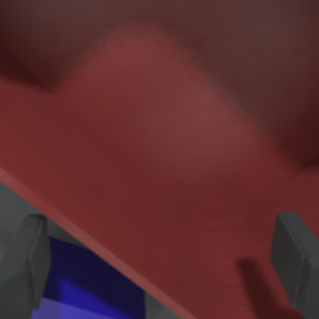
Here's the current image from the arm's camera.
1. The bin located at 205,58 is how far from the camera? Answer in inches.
It's roughly 7.6 inches from the lens.
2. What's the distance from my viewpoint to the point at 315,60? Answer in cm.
Depth: 19.6 centimeters.
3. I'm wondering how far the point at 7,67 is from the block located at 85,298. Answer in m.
Estimated: 0.118 meters.
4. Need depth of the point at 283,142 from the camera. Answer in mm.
Close to 214 millimeters.
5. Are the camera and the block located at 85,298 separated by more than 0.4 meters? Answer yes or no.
no
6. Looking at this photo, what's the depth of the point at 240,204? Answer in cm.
The camera is 23.0 centimeters from the point at 240,204.
